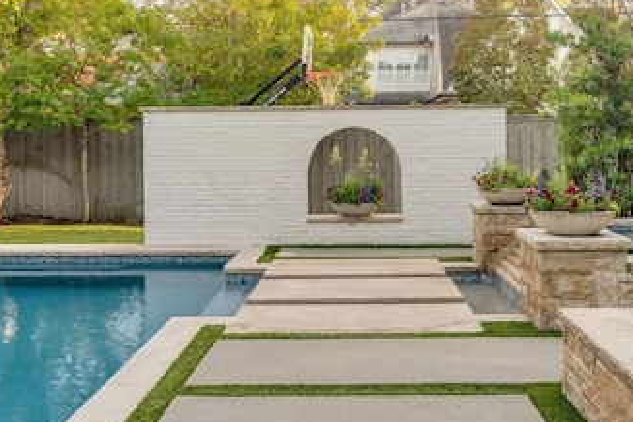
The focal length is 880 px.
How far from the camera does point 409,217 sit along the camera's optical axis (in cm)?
1127

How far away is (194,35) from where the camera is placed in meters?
14.8

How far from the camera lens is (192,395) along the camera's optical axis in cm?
459

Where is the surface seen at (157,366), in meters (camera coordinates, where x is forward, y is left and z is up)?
(5.24, 0.92, -0.90)

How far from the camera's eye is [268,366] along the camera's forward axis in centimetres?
514

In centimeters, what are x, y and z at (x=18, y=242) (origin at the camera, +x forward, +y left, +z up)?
(1204, 399, -41)

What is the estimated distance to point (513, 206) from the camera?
8813 millimetres

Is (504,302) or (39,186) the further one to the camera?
(39,186)

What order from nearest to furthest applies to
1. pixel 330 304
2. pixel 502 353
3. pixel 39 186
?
pixel 502 353
pixel 330 304
pixel 39 186

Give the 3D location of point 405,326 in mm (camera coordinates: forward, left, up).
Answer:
(6203, -625, -798)

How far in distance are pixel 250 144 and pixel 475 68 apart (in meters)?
12.5

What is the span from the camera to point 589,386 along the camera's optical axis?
12.9 feet

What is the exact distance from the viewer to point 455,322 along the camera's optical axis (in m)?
6.34

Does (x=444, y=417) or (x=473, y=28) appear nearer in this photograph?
(x=444, y=417)

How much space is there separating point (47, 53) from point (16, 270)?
5219 millimetres

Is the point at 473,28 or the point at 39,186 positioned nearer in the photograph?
the point at 39,186

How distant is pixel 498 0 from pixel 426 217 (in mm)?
14488

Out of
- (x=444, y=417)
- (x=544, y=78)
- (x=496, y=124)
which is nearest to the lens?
(x=444, y=417)

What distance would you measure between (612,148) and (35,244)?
7837 mm

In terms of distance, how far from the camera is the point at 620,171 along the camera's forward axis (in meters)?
12.5

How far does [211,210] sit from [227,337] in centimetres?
560

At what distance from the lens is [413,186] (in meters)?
11.2

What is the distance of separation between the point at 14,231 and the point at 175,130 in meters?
3.84
